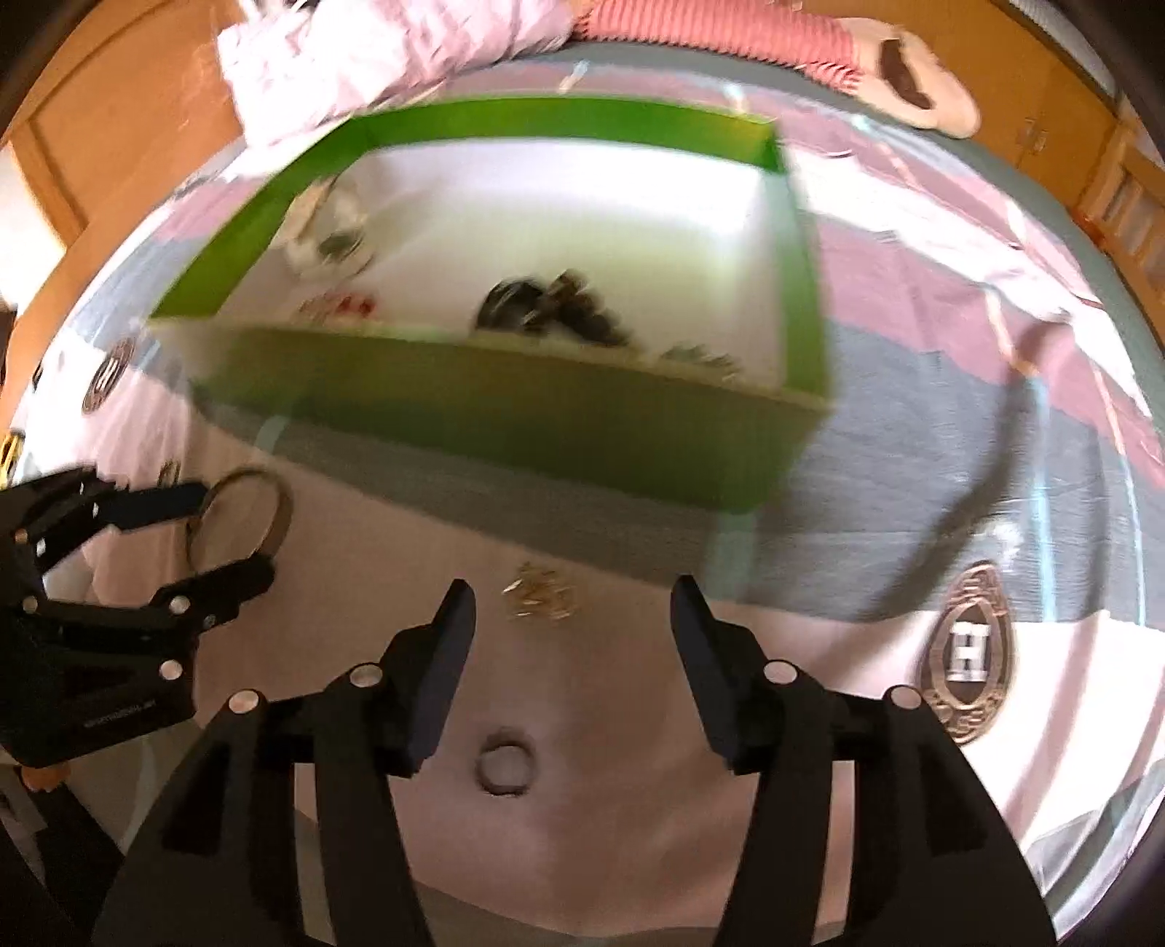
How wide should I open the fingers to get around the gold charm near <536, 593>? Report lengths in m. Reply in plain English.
I'd estimate 0.016m.
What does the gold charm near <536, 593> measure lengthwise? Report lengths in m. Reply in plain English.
It measures roughly 0.024m.
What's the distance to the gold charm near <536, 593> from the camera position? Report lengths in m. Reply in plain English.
Its depth is about 0.149m.
